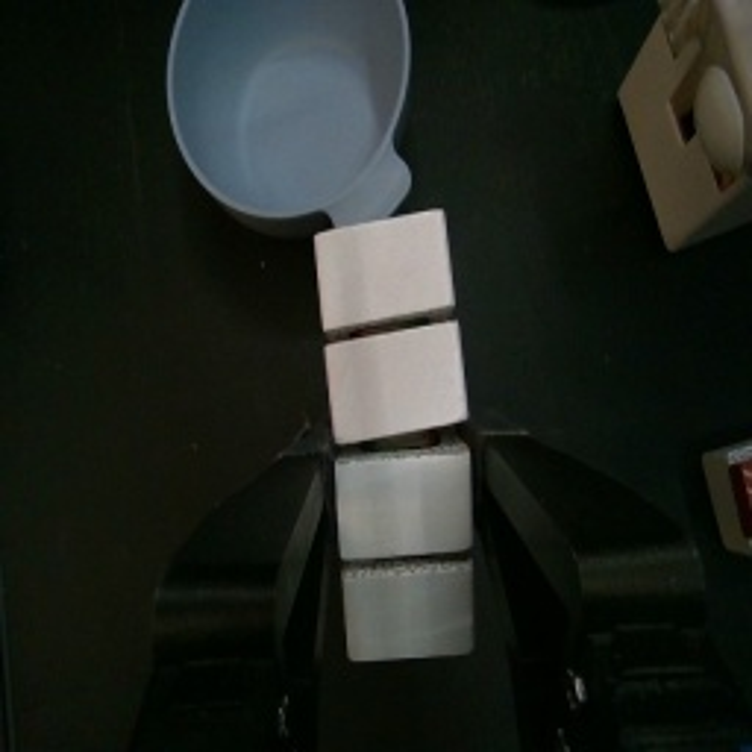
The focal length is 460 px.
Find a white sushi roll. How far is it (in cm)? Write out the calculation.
Pixel: (392, 368)
Edges: (329, 394), (462, 372)
Apparent size = √((462 − 329)² + (394 − 372)²) = 135 px
Real size ≈ 3.3 cm
Depth = focal length × real size ÷ apparent size = 460 × 3.3 ÷ 135 = 11.2 cm
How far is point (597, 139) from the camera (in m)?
0.251
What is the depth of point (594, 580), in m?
0.071
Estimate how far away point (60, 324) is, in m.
0.267
